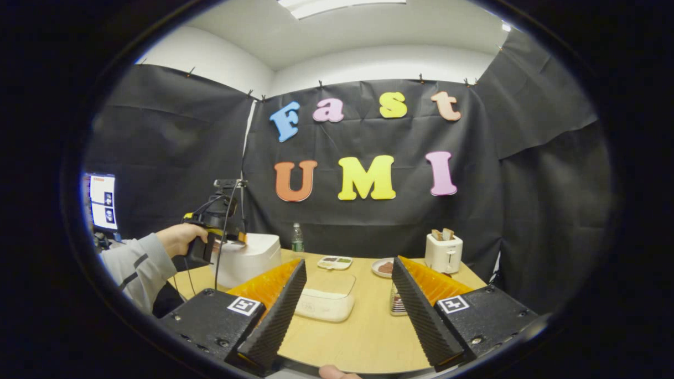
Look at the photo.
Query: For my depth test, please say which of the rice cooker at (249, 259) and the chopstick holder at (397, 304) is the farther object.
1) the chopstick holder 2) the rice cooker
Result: 2)
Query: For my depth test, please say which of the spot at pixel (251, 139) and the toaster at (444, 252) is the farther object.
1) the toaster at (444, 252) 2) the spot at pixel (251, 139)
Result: 2)
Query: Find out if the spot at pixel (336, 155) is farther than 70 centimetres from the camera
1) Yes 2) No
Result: 1)
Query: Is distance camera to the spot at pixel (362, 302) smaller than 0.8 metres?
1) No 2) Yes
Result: 2)
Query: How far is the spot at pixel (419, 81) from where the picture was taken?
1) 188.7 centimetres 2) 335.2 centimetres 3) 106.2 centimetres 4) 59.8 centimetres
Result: 3)
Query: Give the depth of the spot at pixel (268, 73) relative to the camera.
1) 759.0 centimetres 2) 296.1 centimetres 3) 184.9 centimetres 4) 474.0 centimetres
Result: 3)
